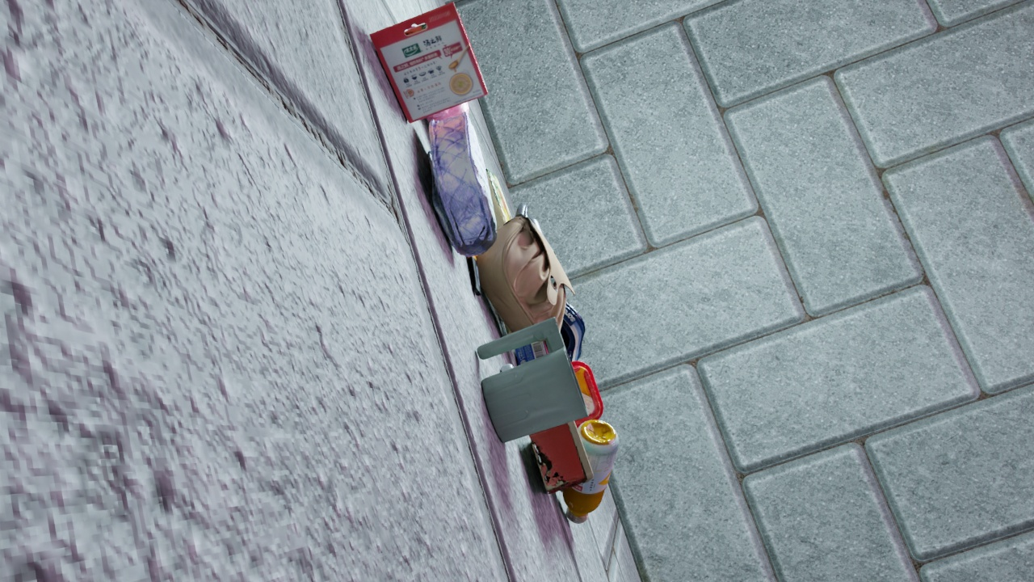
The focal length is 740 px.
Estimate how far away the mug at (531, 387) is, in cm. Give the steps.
Edge pixels: (510, 333), (544, 431)
Real size ≈ 11.9 cm
Size in pixels = √((544 - 510)² + (431 - 333)²) = 104 px
Depth = focal length × real size / size in pixels = 740 × 11.9 / 104 = 84.7 cm
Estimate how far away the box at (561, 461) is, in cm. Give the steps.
Edge pixels: (552, 428), (570, 487)
Real size ≈ 8.6 cm
Size in pixels = √((570 - 552)² + (487 - 428)²) = 62 px
Depth = focal length × real size / size in pixels = 740 × 8.6 / 62 = 102.6 cm
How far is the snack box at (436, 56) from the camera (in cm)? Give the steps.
Edge pixels: (410, 18), (446, 109)
Real size ≈ 12.6 cm
Size in pixels = √((446 - 410)² + (109 - 18)²) = 98 px
Depth = focal length × real size / size in pixels = 740 × 12.6 / 98 = 95.1 cm
